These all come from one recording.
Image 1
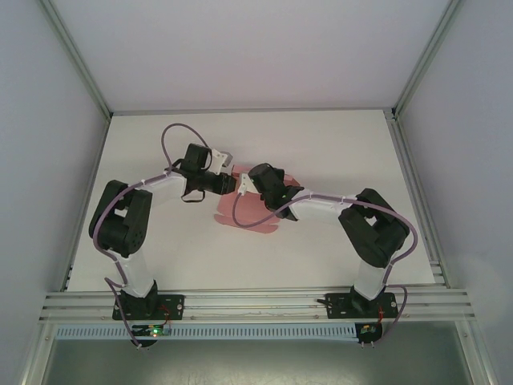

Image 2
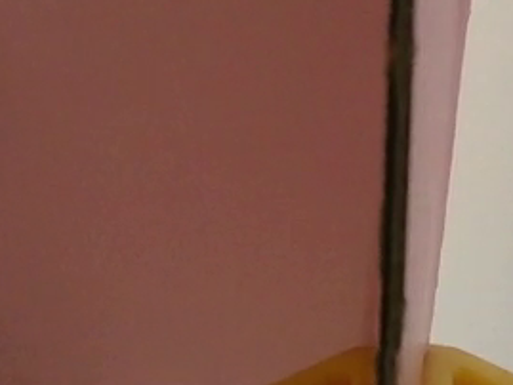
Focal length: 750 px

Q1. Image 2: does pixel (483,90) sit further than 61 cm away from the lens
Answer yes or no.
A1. no

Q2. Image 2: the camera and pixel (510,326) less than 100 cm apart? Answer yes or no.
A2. yes

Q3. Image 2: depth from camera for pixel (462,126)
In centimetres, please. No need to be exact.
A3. about 30 cm

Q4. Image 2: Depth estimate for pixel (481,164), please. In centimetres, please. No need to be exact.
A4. about 32 cm

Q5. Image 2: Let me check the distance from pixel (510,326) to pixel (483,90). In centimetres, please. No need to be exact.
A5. about 15 cm

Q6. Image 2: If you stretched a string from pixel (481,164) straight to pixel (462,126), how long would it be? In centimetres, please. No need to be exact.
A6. about 3 cm

